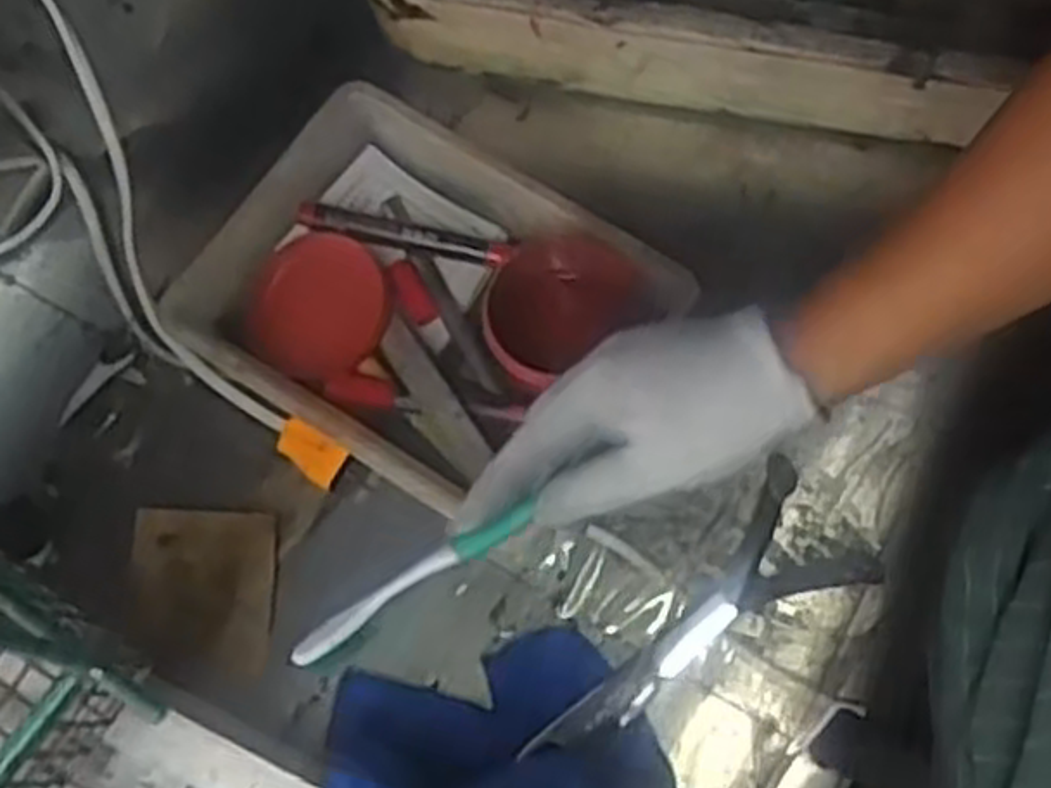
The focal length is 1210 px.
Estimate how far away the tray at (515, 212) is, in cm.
67.8
